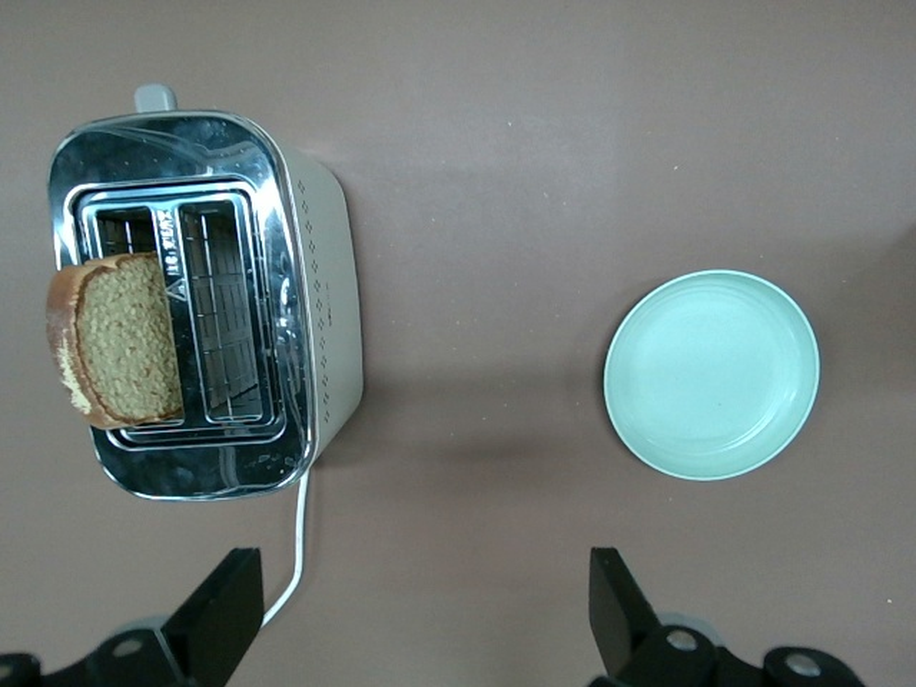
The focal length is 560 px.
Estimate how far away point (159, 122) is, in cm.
33.0
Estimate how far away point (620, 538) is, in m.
0.562
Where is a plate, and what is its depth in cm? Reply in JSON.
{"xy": [713, 361], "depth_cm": 52.5}
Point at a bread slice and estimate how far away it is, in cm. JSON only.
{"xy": [109, 325], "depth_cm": 32.3}
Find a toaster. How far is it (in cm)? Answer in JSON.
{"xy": [244, 221], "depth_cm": 33.7}
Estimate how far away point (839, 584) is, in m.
0.566
